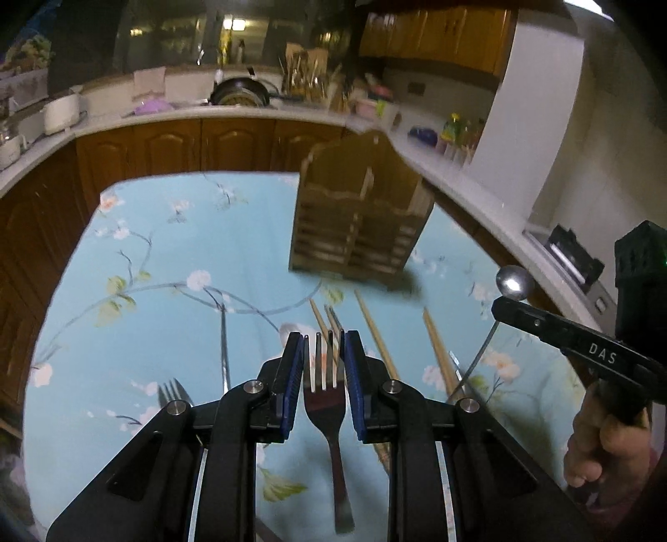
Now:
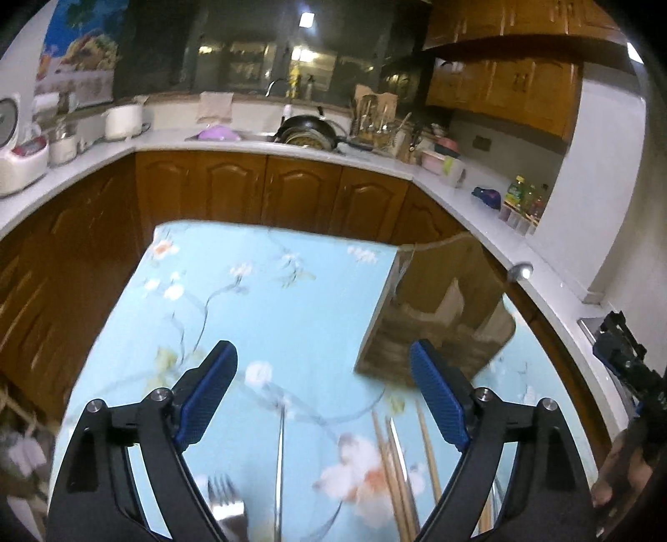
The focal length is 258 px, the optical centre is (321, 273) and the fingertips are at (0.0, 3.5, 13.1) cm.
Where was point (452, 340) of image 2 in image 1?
[372, 215]
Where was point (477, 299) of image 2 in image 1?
[395, 183]
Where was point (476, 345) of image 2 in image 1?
[399, 221]
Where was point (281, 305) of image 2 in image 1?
[217, 226]
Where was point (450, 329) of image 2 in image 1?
[367, 203]
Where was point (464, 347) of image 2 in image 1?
[387, 223]
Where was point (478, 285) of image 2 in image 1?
[393, 171]
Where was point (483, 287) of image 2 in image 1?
[399, 172]
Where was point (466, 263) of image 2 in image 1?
[377, 152]
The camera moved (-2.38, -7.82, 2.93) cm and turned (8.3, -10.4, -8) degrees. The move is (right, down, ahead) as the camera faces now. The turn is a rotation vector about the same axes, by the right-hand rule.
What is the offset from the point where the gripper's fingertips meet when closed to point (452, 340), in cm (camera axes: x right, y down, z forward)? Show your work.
In image 1: (372, 215)
Lens distortion: too large to triangulate
Depth by eye ≈ 22.7 cm
Right of the camera ≈ 13.0 cm
Down from the camera ≈ 6.6 cm
Offset = (right, down, depth) - fingertips = (13.0, 6.6, 22.7) - (0.0, 3.5, 13.1) = (13.0, 3.1, 9.6) cm
Is that point where the fingertips would close? no
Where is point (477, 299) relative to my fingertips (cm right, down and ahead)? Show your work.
In image 1: (395, 183)
Lens distortion: too large to triangulate
Depth by eye ≈ 26.0 cm
Right of the camera ≈ 18.3 cm
Down from the camera ≈ 3.0 cm
Offset = (right, down, depth) - fingertips = (18.3, 3.0, 26.0) - (0.0, 3.5, 13.1) = (18.3, -0.5, 12.9) cm
Is that point where the fingertips would close? no
